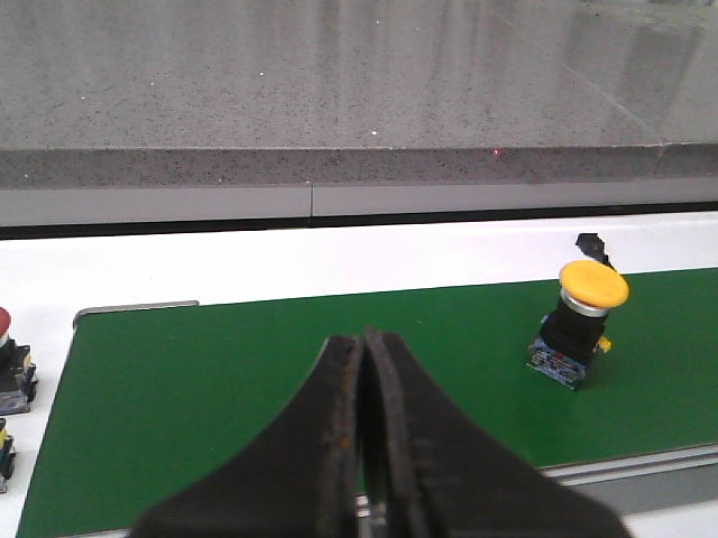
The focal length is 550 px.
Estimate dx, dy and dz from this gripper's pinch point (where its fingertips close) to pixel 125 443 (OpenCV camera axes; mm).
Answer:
(-126, 73, 184)

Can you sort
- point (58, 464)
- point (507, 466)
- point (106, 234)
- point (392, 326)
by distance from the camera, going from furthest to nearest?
point (106, 234) → point (392, 326) → point (58, 464) → point (507, 466)

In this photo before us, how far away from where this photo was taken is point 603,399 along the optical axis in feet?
1.143

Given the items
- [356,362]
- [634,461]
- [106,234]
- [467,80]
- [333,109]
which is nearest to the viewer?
[356,362]

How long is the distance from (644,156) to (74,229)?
59.3 cm

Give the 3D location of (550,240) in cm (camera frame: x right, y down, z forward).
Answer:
(20.6, -0.6, 60.1)

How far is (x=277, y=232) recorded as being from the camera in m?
0.574

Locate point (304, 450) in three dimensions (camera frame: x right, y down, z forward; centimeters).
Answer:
(-0.7, 2.5, 6.9)

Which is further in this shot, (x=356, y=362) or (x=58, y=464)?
(x=58, y=464)

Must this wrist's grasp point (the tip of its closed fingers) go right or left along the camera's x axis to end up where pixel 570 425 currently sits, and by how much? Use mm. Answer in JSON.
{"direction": "right", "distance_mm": 125}

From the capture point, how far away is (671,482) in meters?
0.377

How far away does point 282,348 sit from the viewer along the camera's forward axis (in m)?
0.361

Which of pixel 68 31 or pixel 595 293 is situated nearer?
pixel 595 293

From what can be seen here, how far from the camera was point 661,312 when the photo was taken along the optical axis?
0.420 meters

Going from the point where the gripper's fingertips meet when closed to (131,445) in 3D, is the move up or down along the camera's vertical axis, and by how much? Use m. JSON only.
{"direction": "down", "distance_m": 0.074}

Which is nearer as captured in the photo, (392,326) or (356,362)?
(356,362)

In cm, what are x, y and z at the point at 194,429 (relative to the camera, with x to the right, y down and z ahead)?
(-9.2, 10.2, 31.0)

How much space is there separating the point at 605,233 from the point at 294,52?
1.484ft

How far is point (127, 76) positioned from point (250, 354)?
1.374 ft

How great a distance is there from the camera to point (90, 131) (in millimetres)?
515

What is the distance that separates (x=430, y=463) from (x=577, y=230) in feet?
1.981

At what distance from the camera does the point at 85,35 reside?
721 millimetres

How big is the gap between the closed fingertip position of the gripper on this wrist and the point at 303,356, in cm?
24.6

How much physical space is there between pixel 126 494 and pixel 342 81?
518mm

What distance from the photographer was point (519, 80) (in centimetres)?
72.5

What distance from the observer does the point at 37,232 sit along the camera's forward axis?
0.540 metres

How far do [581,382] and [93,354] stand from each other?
30.8cm
